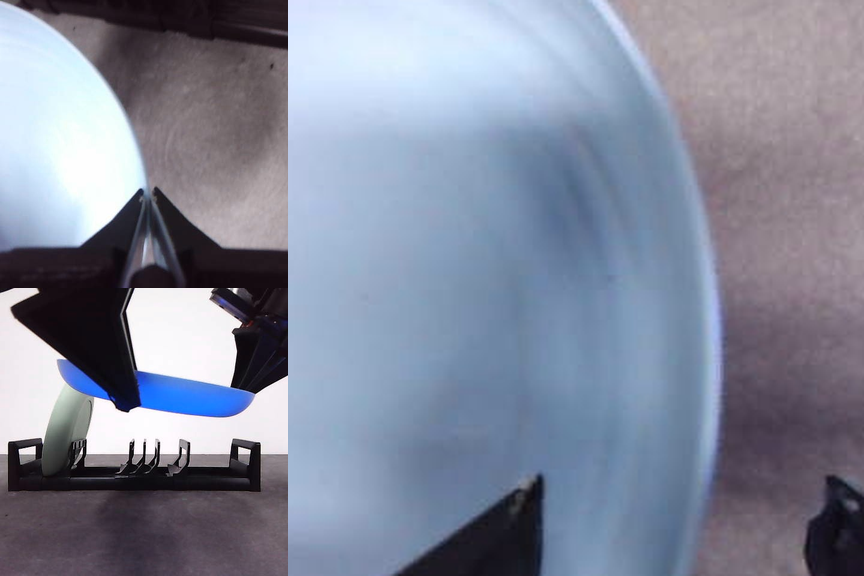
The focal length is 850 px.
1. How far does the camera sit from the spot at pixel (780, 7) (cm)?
26.1 cm
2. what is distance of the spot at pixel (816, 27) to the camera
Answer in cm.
25.5 cm
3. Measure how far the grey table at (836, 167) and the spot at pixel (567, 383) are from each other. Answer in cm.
10.3 cm
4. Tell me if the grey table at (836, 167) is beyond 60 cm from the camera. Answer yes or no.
no
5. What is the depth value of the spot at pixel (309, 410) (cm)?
21.6 cm
